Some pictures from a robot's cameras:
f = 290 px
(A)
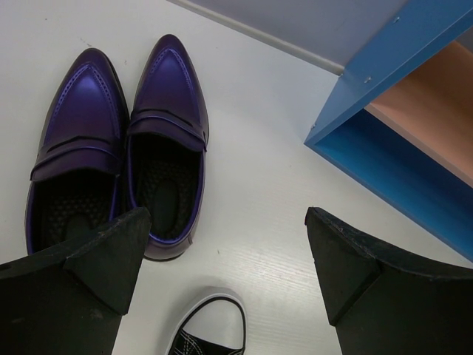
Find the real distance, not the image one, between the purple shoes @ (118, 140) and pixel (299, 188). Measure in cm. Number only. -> 26.1
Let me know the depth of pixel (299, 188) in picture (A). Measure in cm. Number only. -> 43.8
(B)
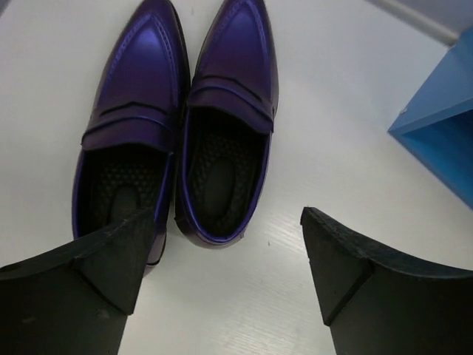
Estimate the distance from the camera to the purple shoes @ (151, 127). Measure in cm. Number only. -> 24.8
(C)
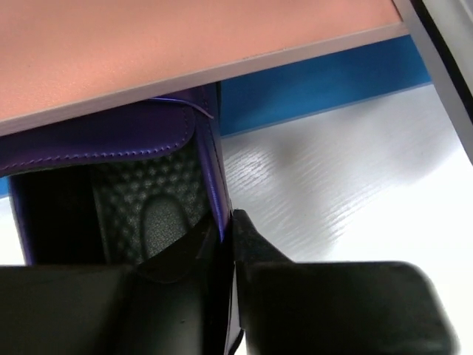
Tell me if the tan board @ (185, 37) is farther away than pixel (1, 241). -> No.
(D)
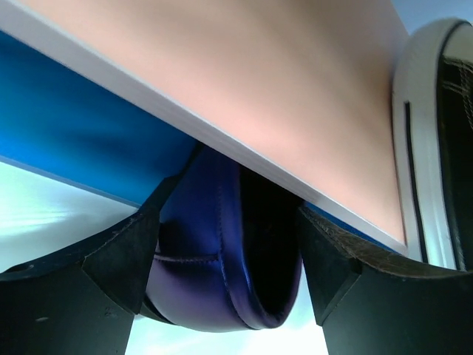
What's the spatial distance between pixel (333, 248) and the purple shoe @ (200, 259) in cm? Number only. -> 5.9
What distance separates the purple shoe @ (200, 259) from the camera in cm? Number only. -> 12.7
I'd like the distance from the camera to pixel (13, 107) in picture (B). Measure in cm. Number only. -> 31.4
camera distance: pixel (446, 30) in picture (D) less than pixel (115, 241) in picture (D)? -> No.
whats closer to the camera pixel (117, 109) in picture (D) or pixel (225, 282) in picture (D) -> pixel (225, 282) in picture (D)
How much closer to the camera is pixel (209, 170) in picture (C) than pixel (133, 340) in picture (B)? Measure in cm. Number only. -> 19.5
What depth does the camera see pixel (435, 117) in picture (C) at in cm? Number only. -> 23.5
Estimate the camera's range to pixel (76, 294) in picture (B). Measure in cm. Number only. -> 8.0
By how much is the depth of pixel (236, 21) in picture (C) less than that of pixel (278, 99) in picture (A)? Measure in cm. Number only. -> 38.7
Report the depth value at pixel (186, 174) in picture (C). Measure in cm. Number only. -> 16.1
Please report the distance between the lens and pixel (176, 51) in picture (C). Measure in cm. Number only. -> 8.3
